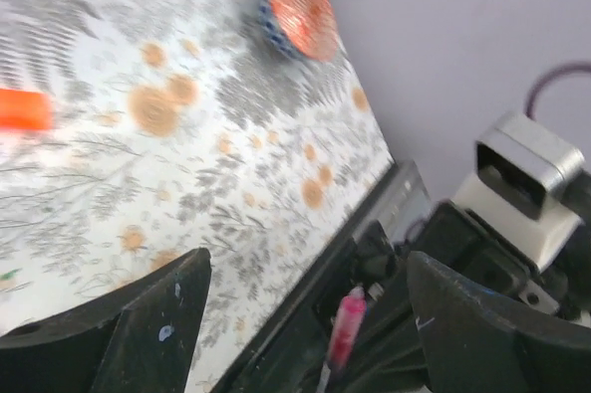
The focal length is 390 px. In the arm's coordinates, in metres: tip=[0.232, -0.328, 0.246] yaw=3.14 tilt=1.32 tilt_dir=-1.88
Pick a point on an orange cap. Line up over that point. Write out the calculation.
Orange cap: pixel (25, 109)
Spot straight below the gripper: (84, 293)
Gap right in the image ≈ -0.064 m
Gap up in the image ≈ 0.117 m
Image right, in the arm's axes = (cos(yaw), sin(yaw)) = (cos(3.14), sin(3.14)) = (-1.000, 0.002)
Image up, in the arm's axes = (-sin(yaw), cos(yaw)) = (-0.002, -1.000)
Move = gap right · image right + gap up · image up = -0.064 · (-1.000, 0.002) + 0.117 · (-0.002, -1.000) = (0.064, -0.117) m
Goal = tip + move = (0.232, -0.328) + (0.064, -0.117) = (0.296, -0.445) m
Distance to move = √(0.064² + (-0.117)²) = 0.133 m
Lined up to begin with (within 0.02 m)? 0.133 ≥ 0.02, so no
